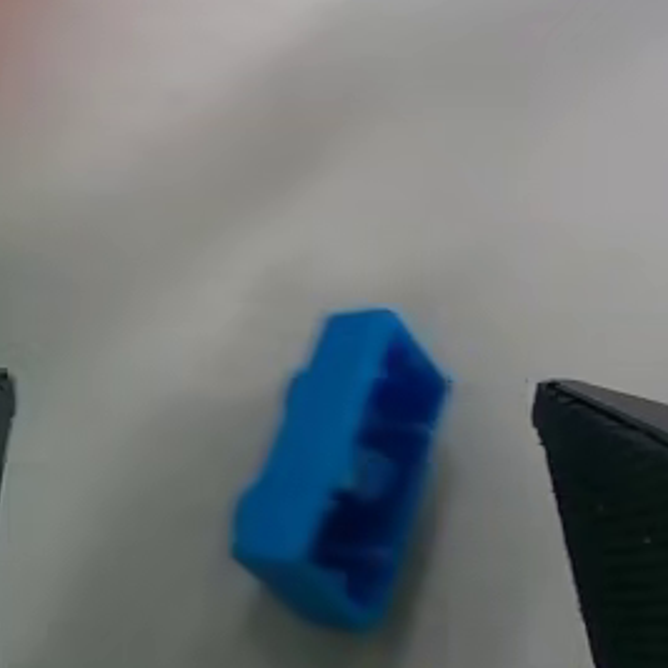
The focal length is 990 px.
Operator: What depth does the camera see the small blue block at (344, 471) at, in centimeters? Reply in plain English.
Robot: The small blue block at (344, 471) is at a depth of 10.5 cm.
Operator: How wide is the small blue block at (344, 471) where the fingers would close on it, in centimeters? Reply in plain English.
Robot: The physical width of the small blue block at (344, 471) comes out to 1.8 cm.
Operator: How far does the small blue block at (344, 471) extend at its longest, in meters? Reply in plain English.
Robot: The real-world length of the small blue block at (344, 471) comes to approximately 0.036 m.
